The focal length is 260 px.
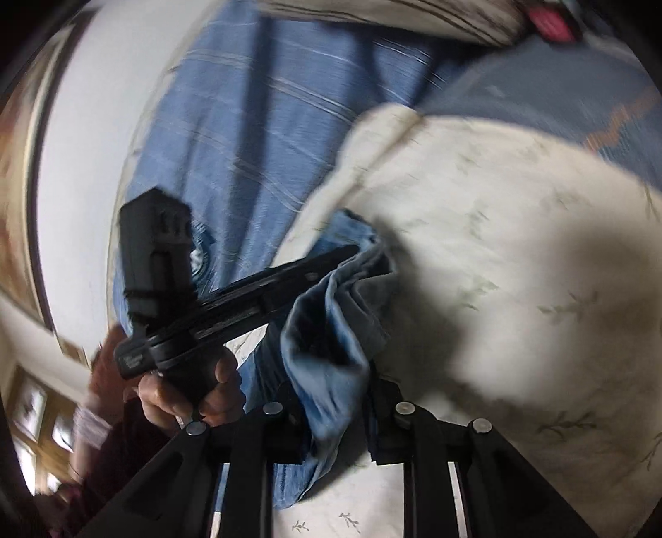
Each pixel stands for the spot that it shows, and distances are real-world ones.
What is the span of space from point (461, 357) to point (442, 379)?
1.4 cm

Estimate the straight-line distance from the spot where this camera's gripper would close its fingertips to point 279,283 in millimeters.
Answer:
52

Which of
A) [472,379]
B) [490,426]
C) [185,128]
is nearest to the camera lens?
[490,426]

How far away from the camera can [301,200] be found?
361 millimetres

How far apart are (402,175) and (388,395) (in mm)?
172

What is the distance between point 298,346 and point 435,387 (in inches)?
2.60

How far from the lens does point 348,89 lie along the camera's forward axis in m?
0.278

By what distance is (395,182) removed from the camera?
19.2 centimetres

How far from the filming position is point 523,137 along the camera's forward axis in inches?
4.05

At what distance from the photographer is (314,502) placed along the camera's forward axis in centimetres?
14.0

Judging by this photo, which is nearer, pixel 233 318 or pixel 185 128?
pixel 233 318

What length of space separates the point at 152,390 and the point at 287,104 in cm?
40.6

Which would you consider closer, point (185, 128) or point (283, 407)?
point (283, 407)

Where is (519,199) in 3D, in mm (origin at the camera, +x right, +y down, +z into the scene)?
(96, -48, 100)

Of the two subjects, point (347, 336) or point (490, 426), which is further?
point (347, 336)

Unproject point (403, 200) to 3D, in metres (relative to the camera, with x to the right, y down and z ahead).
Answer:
(0.051, -0.068, 0.176)

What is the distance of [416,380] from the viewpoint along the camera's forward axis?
11.6cm

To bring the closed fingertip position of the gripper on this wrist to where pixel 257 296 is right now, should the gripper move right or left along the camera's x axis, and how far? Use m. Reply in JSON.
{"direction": "left", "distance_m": 0.041}

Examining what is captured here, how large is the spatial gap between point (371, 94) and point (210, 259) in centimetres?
42.2

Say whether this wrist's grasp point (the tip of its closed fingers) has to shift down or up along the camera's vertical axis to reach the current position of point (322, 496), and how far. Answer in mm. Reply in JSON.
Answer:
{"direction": "down", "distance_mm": 107}

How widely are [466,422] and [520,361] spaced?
0.034 metres

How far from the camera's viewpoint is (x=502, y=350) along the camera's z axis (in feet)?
0.285

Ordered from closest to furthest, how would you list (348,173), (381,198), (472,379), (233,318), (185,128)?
(472,379) < (233,318) < (381,198) < (348,173) < (185,128)

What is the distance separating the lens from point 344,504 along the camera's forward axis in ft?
0.389

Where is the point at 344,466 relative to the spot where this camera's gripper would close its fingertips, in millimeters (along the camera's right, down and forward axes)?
(4, 71, 0)

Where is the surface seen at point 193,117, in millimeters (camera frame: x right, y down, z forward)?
(-266, -326, 337)

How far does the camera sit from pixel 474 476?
51 millimetres
